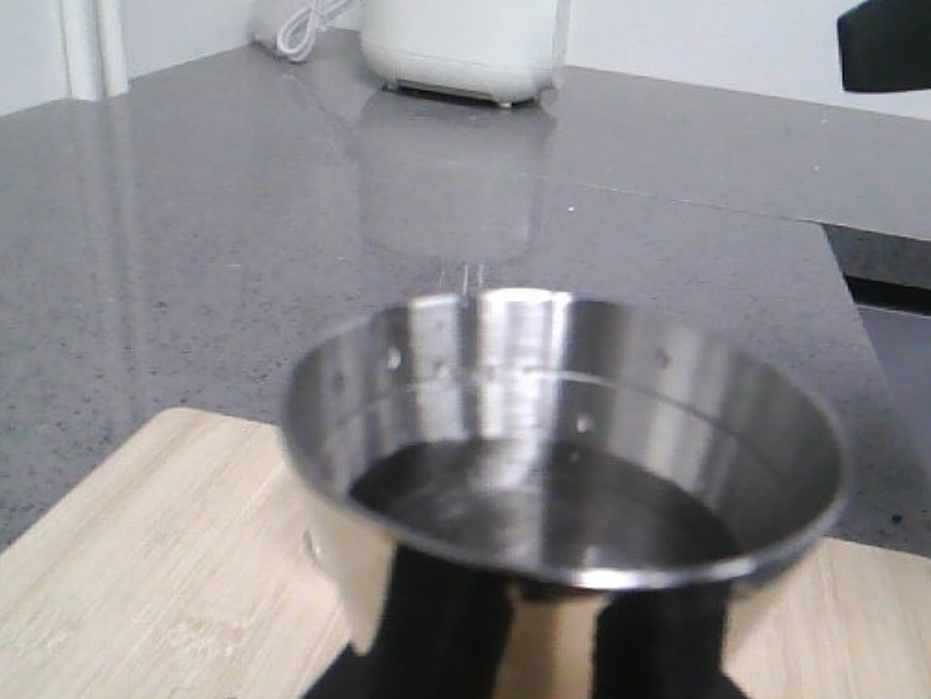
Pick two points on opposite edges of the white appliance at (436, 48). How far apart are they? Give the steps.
Physical span ≈ 20.8 cm
Endpoints: (362, 48), (564, 48)
Span in the image = 564 - 362 = 202 px
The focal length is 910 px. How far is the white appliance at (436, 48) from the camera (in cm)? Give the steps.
Depth = focal length × physical span / span in the image = 910 × 20.8 / 202 = 93.7 cm
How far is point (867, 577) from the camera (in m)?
0.294
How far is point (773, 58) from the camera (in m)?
1.191
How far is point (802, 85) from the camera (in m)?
1.204
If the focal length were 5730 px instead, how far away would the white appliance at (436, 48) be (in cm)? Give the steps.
Depth = focal length × physical span / span in the image = 5730 × 20.8 / 202 = 590.0 cm
